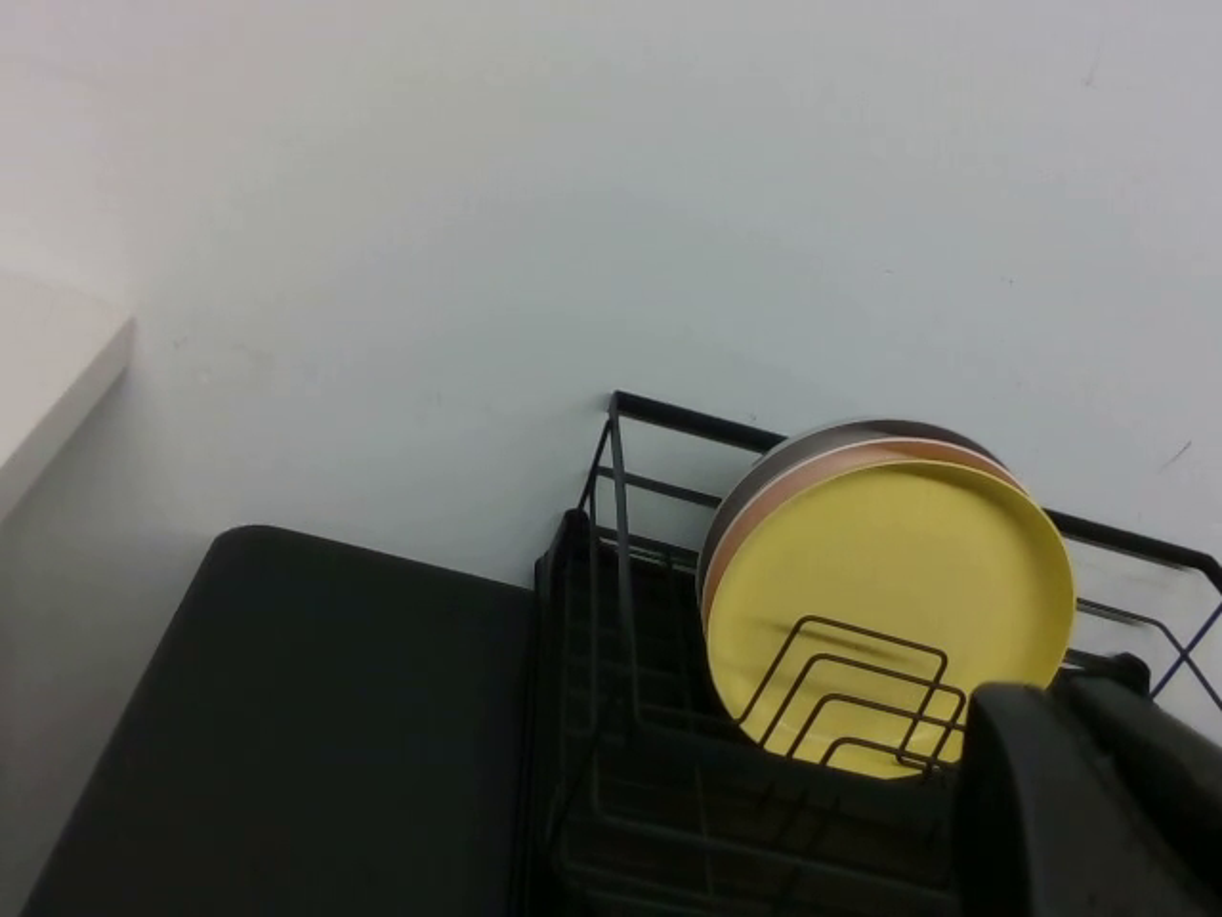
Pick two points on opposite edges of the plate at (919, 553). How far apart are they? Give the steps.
Physical size ≈ 20.0 cm
Edge pixels: (731, 716), (1039, 510)
Size in the image = √((1039 − 731)² + (716 − 510)²) = 371 px
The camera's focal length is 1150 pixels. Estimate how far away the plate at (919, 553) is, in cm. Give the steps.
Distance from the camera = focal length × physical size ÷ size in the image = 1150 × 20.0 ÷ 371 = 62.0 cm
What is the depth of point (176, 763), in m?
0.546
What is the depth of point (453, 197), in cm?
64.7
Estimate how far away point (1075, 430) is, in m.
0.732
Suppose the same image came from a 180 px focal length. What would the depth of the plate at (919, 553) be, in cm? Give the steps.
Distance from the camera = focal length × physical size ÷ size in the image = 180 × 20.0 ÷ 371 = 9.7 cm
